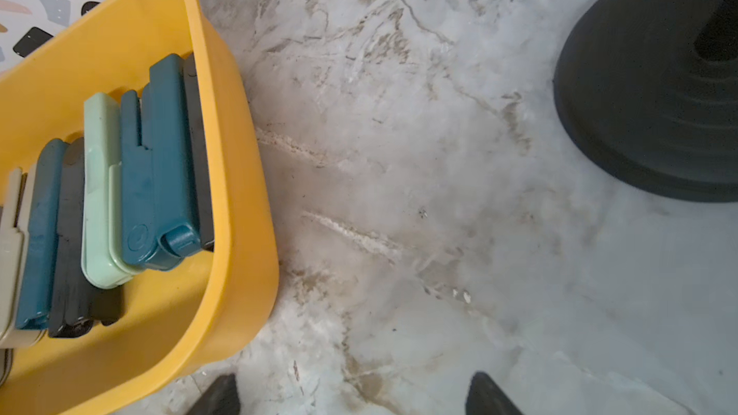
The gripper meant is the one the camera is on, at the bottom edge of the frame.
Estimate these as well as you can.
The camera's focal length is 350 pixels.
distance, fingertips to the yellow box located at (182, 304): 17.4 cm
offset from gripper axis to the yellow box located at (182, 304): left by 11.3 cm, down by 7.3 cm
